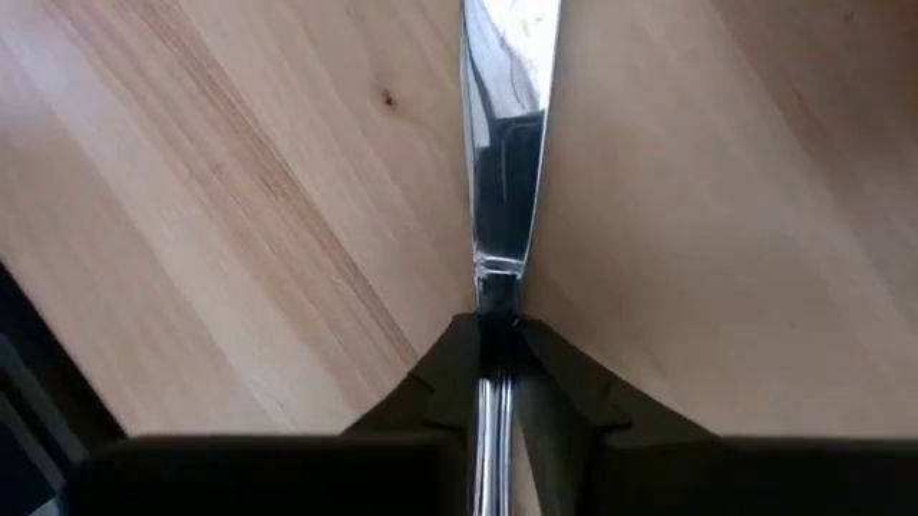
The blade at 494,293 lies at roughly 8.2 cm from the camera.
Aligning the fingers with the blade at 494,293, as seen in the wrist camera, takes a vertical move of 2.1 cm up.
